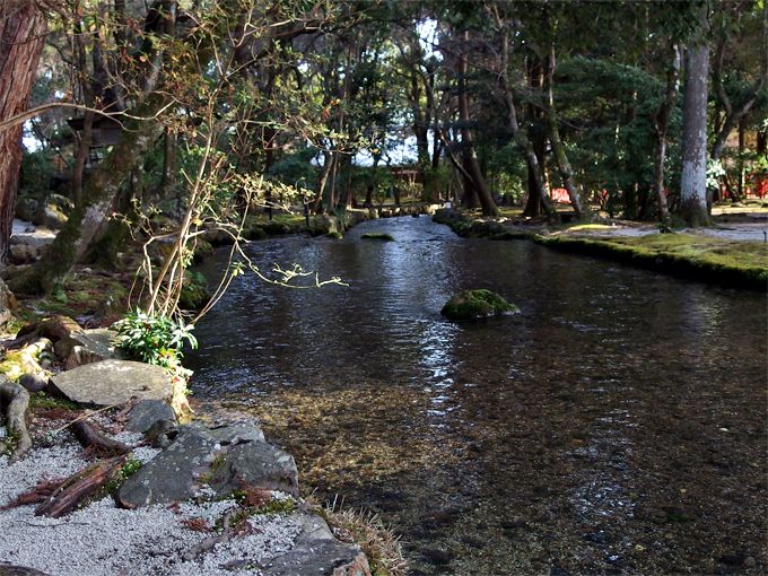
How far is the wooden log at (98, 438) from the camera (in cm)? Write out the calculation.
Edges: (72, 423), (125, 454)
Real size ≈ 40.5 cm
Size in the image = sqrt((125 - 72)^2 + (454 - 423)^2) = 61 px
Focal length ≈ 730 px
Distance from the camera = focal length * real size / size in the image = 730 * 40.5 / 61 = 484.7 cm
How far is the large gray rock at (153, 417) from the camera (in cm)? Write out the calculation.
Edges: (125, 426), (175, 414)
Real size ≈ 37.8 cm
Size in the image = sqrt((175 - 125)^2 + (426 - 414)^2) = 51 px
Distance from the camera = focal length * real size / size in the image = 730 * 37.8 / 51 = 541.1 cm
